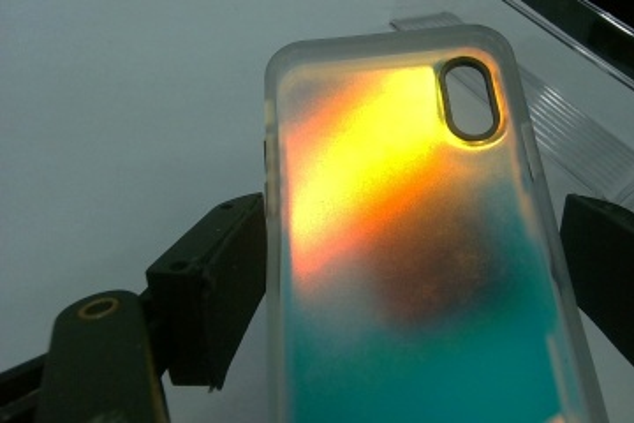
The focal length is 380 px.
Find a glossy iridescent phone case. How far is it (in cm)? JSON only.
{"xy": [423, 333], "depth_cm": 8.0}
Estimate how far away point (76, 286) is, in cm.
14.9
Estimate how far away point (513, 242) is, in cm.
8.3
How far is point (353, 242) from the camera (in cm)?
8.6
